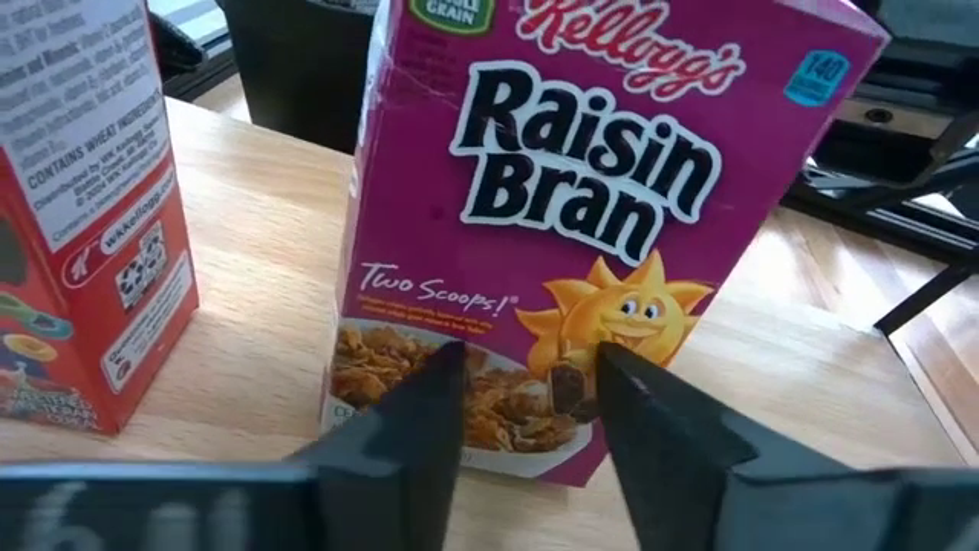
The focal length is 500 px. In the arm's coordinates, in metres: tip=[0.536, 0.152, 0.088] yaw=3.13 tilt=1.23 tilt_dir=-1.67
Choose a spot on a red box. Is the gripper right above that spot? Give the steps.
Red box: pixel (92, 216)
Spot straight below the gripper: (538, 365)
Offset right in the picture ≈ -0.089 m
Offset up in the picture ≈ 0.004 m
Picture right, in the arm's axes = (cos(yaw), sin(yaw)) = (cos(3.13), sin(3.13)) = (-1.000, 0.012)
Picture up, in the arm's axes = (-sin(yaw), cos(yaw)) = (-0.012, -1.000)
Move = offset right × picture right + offset up × picture up = -0.089 × (-1.000, 0.012) + 0.004 × (-0.012, -1.000) = (0.089, -0.005) m
Target = tip + move = (0.536, 0.152) + (0.089, -0.005) = (0.625, 0.147) m
Distance to move = √(0.089² + (-0.005)²) = 0.089 m
Lined up (within 0.02 m)? 0.089 ≥ 0.02, so no
